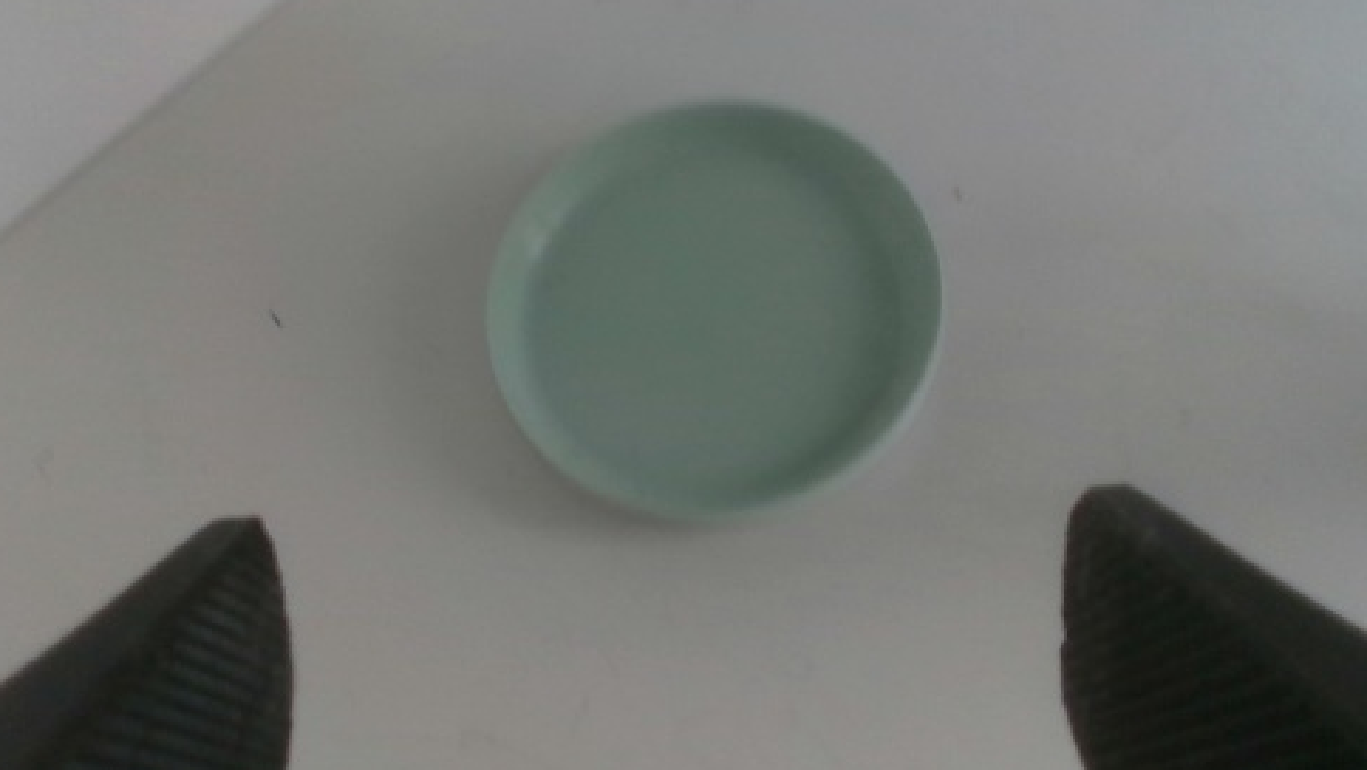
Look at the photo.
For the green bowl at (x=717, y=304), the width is 19.1 centimeters.
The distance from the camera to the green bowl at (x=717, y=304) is 55.3 centimeters.
